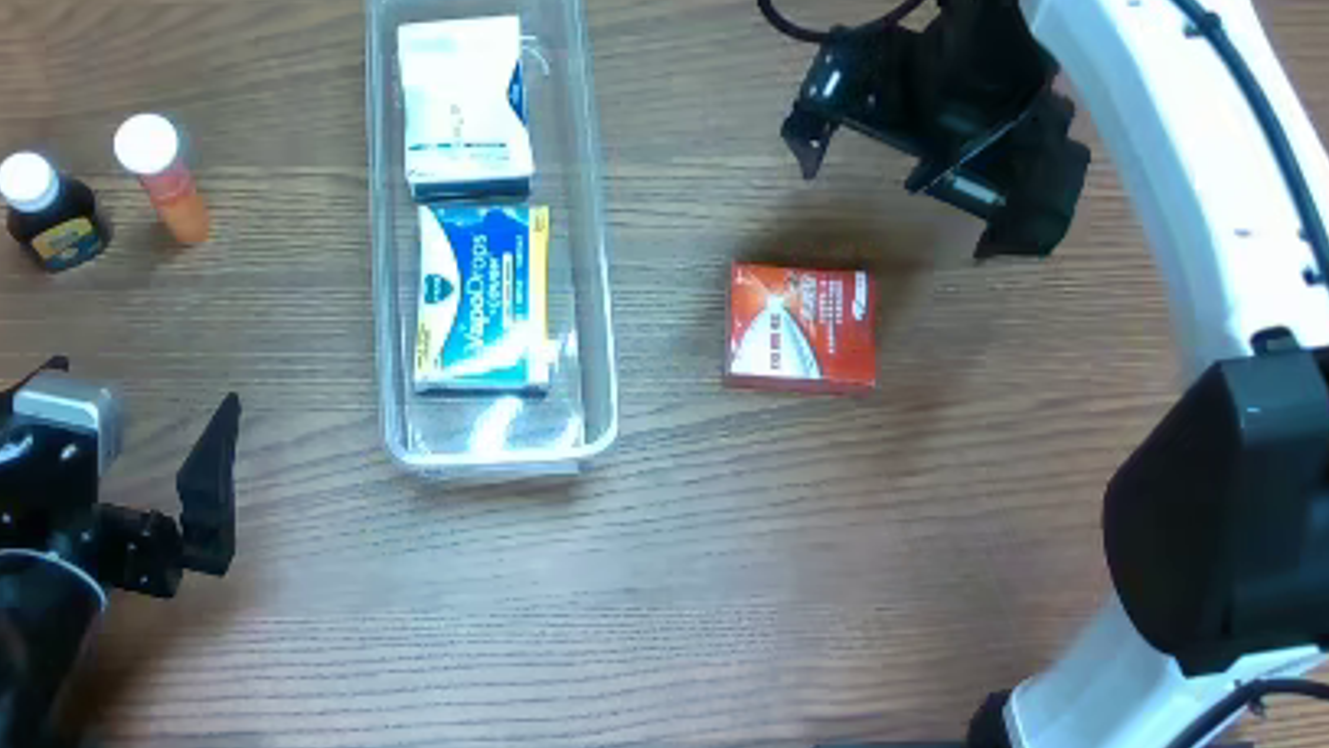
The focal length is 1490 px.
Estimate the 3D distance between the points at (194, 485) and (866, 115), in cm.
36.2
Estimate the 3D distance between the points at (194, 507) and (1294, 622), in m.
0.46
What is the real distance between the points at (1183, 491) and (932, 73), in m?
0.25
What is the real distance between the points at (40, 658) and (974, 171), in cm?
47.8
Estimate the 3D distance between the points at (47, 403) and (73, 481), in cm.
8.1
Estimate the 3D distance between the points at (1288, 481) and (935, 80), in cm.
27.0
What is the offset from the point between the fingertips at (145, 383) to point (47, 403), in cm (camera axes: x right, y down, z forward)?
-5.1, 1.0, 0.1
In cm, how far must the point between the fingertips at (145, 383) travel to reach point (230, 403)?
5.3
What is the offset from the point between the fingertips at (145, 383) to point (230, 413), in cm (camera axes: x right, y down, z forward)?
4.8, 1.2, -2.4
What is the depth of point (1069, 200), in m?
0.72
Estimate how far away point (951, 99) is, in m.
0.67
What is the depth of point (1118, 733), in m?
0.59
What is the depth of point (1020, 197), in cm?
69.1
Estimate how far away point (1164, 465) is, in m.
0.48
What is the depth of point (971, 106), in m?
0.67
